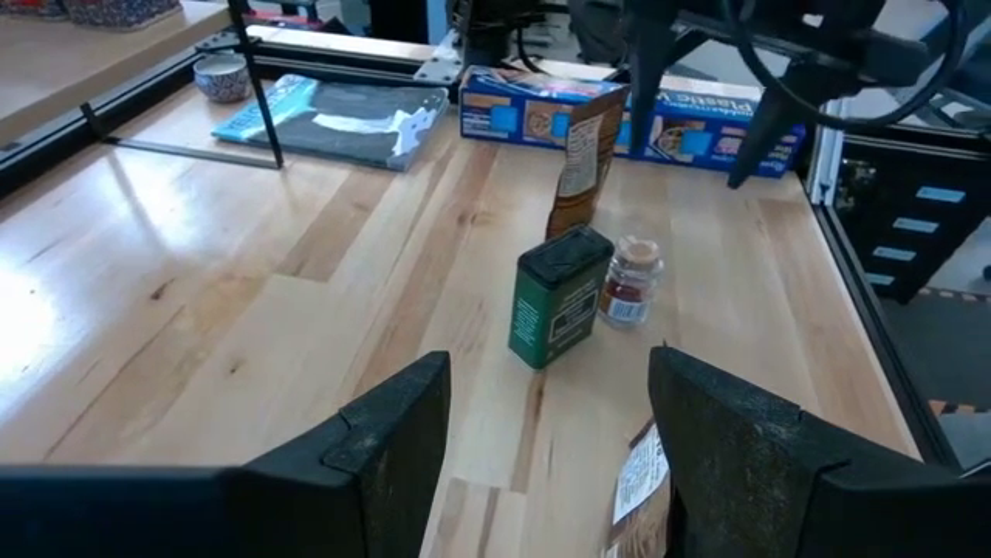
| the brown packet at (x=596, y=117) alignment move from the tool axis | right 61 mm, then up 44 mm |
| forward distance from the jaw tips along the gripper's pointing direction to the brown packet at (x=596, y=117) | 295 mm |
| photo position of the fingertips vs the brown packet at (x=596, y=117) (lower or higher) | lower |
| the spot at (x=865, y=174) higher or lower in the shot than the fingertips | higher |
